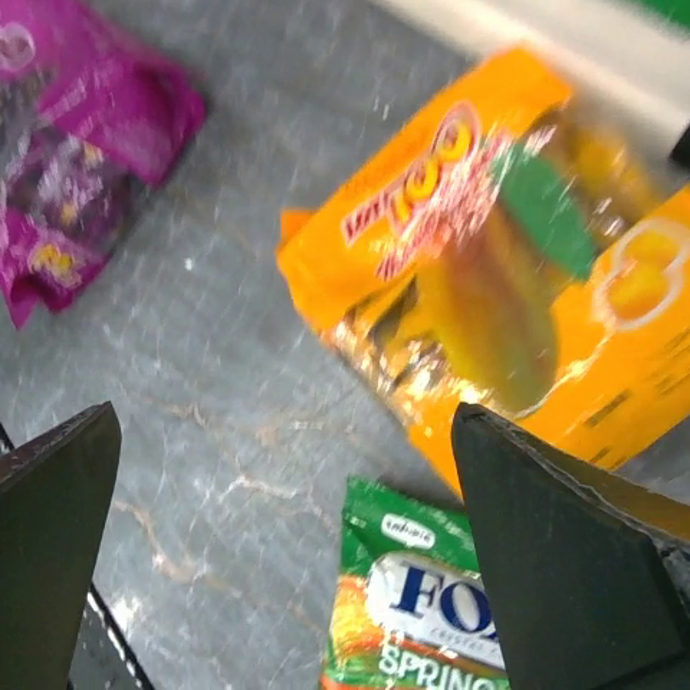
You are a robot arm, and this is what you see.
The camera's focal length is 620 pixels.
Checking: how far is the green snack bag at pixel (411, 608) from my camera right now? 9.9 in
